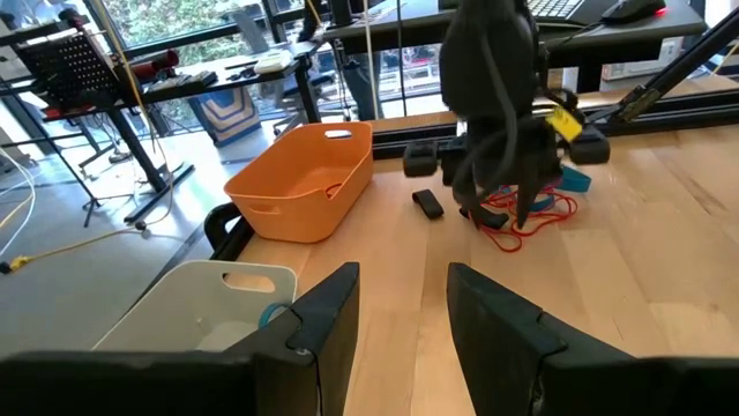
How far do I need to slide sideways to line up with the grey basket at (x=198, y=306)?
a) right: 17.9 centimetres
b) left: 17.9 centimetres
b
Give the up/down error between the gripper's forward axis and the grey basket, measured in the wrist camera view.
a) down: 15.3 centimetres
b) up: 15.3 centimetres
a
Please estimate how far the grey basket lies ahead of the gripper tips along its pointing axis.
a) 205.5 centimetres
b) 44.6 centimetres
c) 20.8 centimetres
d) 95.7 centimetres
c
